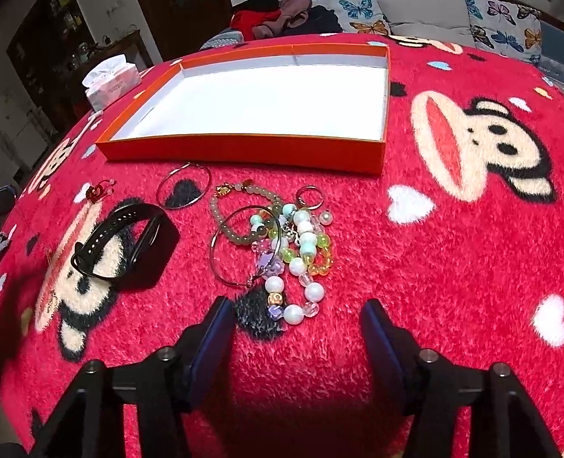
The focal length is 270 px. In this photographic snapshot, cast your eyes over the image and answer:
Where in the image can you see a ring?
(310,196)

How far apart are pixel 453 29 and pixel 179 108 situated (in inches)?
67.97

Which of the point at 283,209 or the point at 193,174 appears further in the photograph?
the point at 193,174

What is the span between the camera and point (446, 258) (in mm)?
126

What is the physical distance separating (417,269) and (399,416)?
0.249ft

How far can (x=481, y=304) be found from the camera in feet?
0.344

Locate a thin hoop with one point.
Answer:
(184, 191)

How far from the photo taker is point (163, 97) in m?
0.322

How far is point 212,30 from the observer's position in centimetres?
183.0

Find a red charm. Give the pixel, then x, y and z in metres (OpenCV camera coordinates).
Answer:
[97, 191], at (-0.191, -0.038, 0.226)

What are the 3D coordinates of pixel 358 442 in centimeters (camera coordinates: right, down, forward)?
(3.1, 9.1, 8.3)

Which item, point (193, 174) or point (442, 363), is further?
point (193, 174)

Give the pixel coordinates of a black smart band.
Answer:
(130, 252)

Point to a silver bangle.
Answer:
(245,245)

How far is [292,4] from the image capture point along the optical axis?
1151mm

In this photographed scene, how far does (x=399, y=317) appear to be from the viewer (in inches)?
4.52

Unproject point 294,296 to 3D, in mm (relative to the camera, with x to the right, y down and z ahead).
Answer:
(6, 35, 135)

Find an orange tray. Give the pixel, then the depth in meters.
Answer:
[251,150], 0.186 meters

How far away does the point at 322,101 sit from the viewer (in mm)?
231

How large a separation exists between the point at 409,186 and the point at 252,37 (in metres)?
1.409

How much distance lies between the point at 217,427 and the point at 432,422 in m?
0.098

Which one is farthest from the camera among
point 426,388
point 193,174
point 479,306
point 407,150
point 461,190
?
point 193,174

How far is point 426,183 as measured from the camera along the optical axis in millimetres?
159
